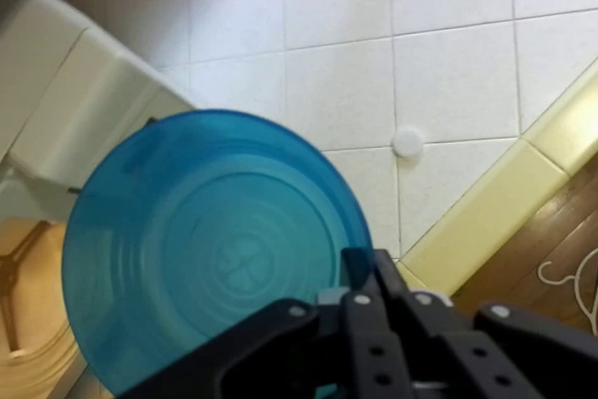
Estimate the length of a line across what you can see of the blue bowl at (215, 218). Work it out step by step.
Actual span ≈ 10.7 cm
Edges: (63, 293), (330, 165)
Span in pixels = √((330 - 63)² + (293 - 165)²) = 296 px
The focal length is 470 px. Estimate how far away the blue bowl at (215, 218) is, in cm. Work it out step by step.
Distance from the camera = focal length · actual span / span in pixels = 470 · 10.7 / 296 = 17.0 cm
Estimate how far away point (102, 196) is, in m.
0.17
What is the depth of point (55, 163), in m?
0.24
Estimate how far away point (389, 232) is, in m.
0.45
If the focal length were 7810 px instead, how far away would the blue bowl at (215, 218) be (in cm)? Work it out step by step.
Distance from the camera = focal length · actual span / span in pixels = 7810 · 10.7 / 296 = 282.3 cm
